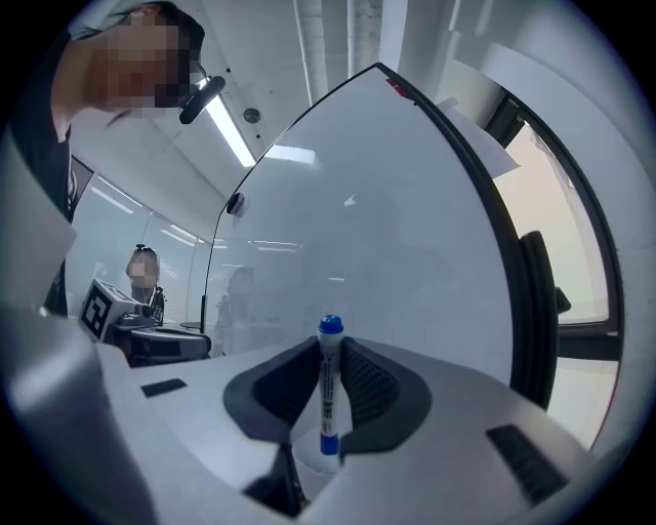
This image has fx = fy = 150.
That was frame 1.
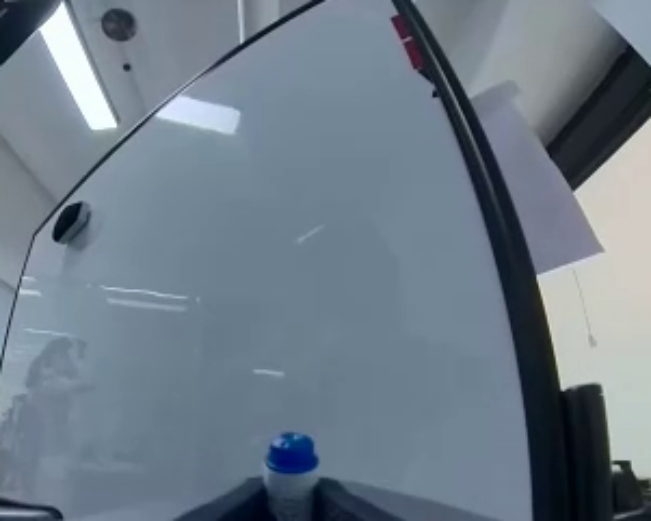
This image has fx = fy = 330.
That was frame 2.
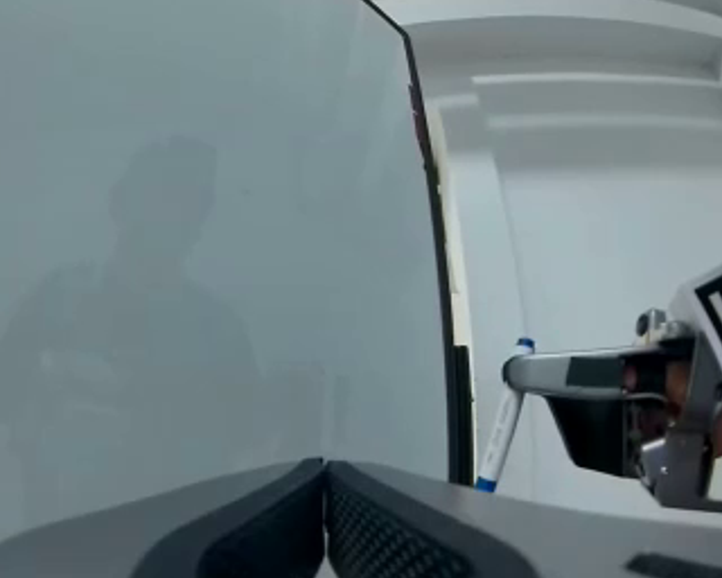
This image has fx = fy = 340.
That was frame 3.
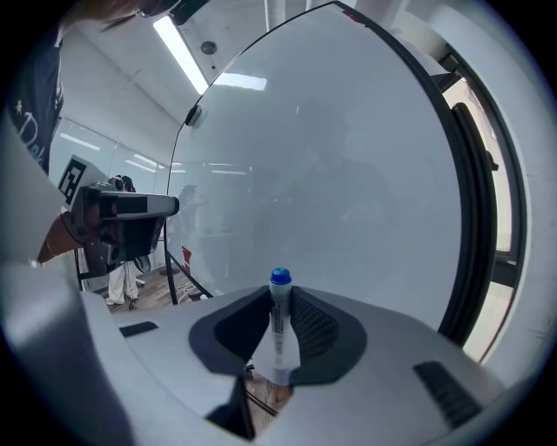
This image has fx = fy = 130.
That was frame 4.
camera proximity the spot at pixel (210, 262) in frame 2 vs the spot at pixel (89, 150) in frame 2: the spot at pixel (210, 262) in frame 2
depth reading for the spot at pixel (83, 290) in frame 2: 46.4 cm
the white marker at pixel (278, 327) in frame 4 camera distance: 10.0 cm
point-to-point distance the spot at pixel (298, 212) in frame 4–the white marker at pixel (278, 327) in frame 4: 12.0 cm
